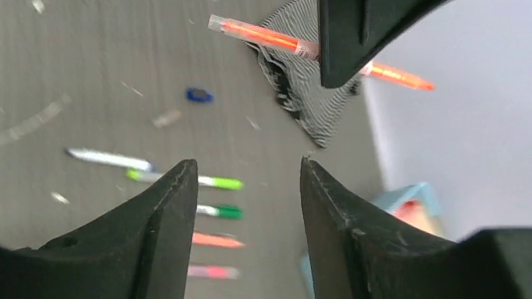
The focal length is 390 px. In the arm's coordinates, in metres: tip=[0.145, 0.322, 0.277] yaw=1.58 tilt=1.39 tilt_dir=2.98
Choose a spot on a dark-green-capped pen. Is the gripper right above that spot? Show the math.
Dark-green-capped pen: at (231, 212)
Going straight down, the gripper lands at: (32, 239)
Error right in the image ≈ 0.203 m
Error up in the image ≈ 0.050 m
Image right, in the arm's axes = (cos(yaw), sin(yaw)) = (cos(1.58), sin(1.58)) = (-0.009, 1.000)
Image up, in the arm's axes = (-sin(yaw), cos(yaw)) = (-1.000, -0.009)
Move = error right × image right + error up × image up = 0.203 × (-0.009, 1.000) + 0.050 × (-1.000, -0.009) = (-0.052, 0.203) m
Goal = tip + move = (0.145, 0.322) + (-0.052, 0.203) = (0.093, 0.525) m
Distance to move = √((-0.052)² + 0.203²) = 0.210 m
Lined up (within 0.02 m)? 0.210 ≥ 0.02, so no
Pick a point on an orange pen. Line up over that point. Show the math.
Orange pen: at (200, 238)
Going straight down, the gripper lands at: (32, 239)
Error right in the image ≈ 0.165 m
Error up in the image ≈ 0.017 m
Image right, in the arm's axes = (cos(yaw), sin(yaw)) = (cos(1.58), sin(1.58)) = (-0.009, 1.000)
Image up, in the arm's axes = (-sin(yaw), cos(yaw)) = (-1.000, -0.009)
Move = error right × image right + error up × image up = 0.165 × (-0.009, 1.000) + 0.017 × (-1.000, -0.009) = (-0.018, 0.165) m
Goal = tip + move = (0.145, 0.322) + (-0.018, 0.165) = (0.127, 0.487) m
Distance to move = √((-0.018)² + 0.165²) = 0.166 m
Lined up already (within 0.02 m)? 0.166 ≥ 0.02, so no
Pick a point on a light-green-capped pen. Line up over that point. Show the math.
Light-green-capped pen: at (229, 183)
Going straight down, the gripper lands at: (32, 239)
Error right in the image ≈ 0.196 m
Error up in the image ≈ 0.083 m
Image right, in the arm's axes = (cos(yaw), sin(yaw)) = (cos(1.58), sin(1.58)) = (-0.009, 1.000)
Image up, in the arm's axes = (-sin(yaw), cos(yaw)) = (-1.000, -0.009)
Move = error right × image right + error up × image up = 0.196 × (-0.009, 1.000) + 0.083 × (-1.000, -0.009) = (-0.085, 0.195) m
Goal = tip + move = (0.145, 0.322) + (-0.085, 0.195) = (0.060, 0.517) m
Distance to move = √((-0.085)² + 0.195²) = 0.213 m
Lined up already (within 0.02 m)? 0.213 ≥ 0.02, so no
